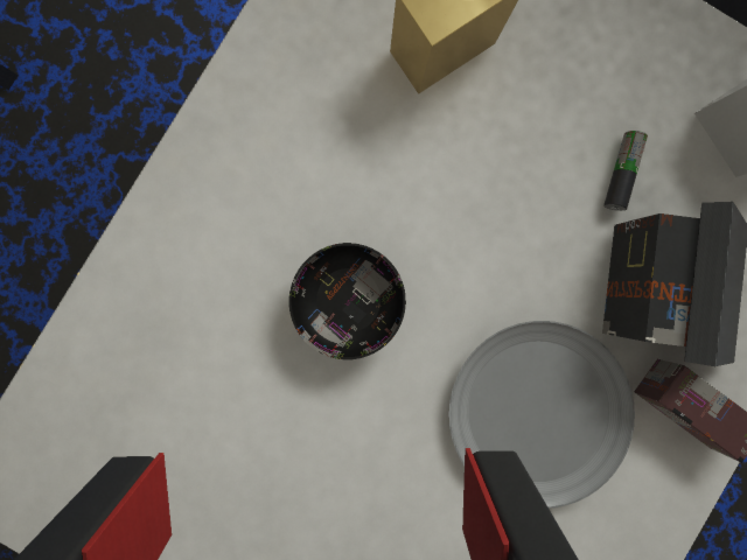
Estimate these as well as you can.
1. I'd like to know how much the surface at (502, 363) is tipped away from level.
0 degrees
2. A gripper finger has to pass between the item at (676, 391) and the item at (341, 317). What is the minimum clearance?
21 centimeters
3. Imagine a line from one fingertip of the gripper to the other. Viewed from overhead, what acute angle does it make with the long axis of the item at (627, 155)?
73 degrees
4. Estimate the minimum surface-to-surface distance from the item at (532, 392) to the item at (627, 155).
11 centimeters
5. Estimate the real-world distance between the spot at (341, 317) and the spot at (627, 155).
28 centimeters
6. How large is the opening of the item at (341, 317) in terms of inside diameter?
9 centimeters
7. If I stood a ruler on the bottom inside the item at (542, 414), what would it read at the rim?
1 centimeter
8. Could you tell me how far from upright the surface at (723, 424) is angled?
90 degrees
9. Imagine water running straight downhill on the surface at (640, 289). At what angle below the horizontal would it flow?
90 degrees
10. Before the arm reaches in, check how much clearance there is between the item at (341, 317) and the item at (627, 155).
19 centimeters
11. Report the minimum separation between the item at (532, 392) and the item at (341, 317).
7 centimeters
